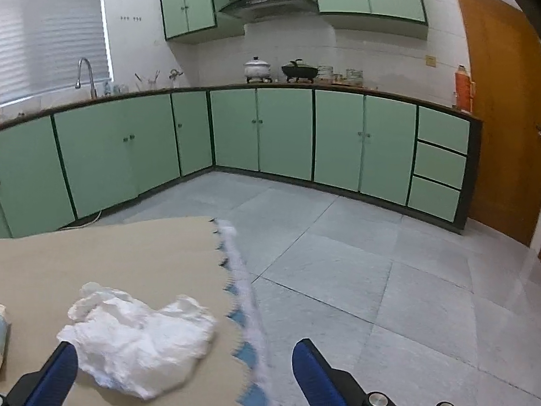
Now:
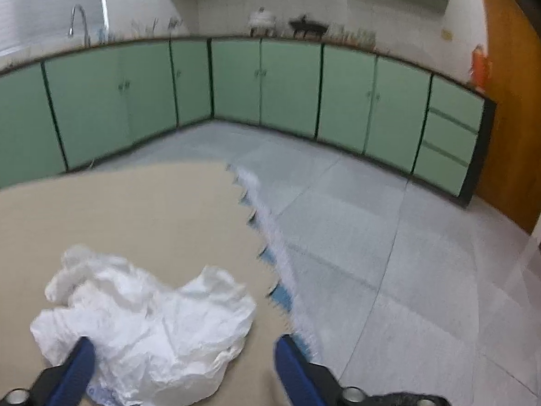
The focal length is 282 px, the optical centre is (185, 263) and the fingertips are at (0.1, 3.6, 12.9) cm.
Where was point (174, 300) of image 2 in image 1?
[157, 317]
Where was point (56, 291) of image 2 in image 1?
[76, 312]
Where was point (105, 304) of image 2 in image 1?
[111, 321]
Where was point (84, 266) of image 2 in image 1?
[96, 295]
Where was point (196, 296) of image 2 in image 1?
[172, 314]
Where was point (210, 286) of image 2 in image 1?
[184, 308]
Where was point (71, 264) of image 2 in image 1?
[87, 294]
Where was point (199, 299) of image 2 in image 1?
[174, 316]
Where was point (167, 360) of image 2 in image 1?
[150, 354]
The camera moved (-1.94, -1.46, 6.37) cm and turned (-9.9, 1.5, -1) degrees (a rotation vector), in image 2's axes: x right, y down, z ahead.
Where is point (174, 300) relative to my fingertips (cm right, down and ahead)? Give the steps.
In image 1: (157, 317)
Lens distortion: small
With the camera's turn undone = (157, 317) rotated by (9.9, -1.5, 1) degrees = (150, 267)
Parallax in y = 267 - 300 = -33 px
Pixels from centre = 267 - 263 = 4 px
Depth = (focal length * move down - pixels from centre * move ahead) / parallax = (282 * (-1.46) - 4 * 6.37) / (-33) = (-411.72 - 25.48) / (-33) = -437.2 / (-33) = 13.2 cm
Right of the camera = (x - centre x) * depth / focal length = (174 - 185) * 13.2 / 282 = -0.5 cm
Down from the camera = (y - centre y) * depth / focal length = (300 - 263) * 13.2 / 282 = 1.7 cm
Offset = (right, down, depth) - fingertips = (-0.5, 1.7, 13.2) - (0.1, 3.6, 12.9) = (-0.6, -1.9, 0.3) cm
Would the fingertips close on that exact spot? maybe
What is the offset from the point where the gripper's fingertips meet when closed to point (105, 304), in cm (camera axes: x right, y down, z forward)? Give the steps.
In image 1: (111, 321)
Lens distortion: small
With the camera's turn undone = (111, 321) rotated by (9.9, -1.5, 1) degrees = (104, 270)
Parallax in y = 270 - 304 = -34 px
Pixels from centre = 270 - 263 = 7 px
Depth = (focal length * move down - pixels from centre * move ahead) / parallax = (282 * (-1.46) - 7 * 6.37) / (-34) = (-411.72 - 44.59) / (-34) = -456.31 / (-34) = 13.4 cm
Right of the camera = (x - centre x) * depth / focal length = (105 - 185) * 13.4 / 282 = -3.8 cm
Down from the camera = (y - centre y) * depth / focal length = (304 - 263) * 13.4 / 282 = 1.9 cm
Offset = (right, down, depth) - fingertips = (-3.8, 1.9, 13.4) - (0.1, 3.6, 12.9) = (-3.9, -1.7, 0.5) cm
Would the fingertips close on that exact spot? maybe
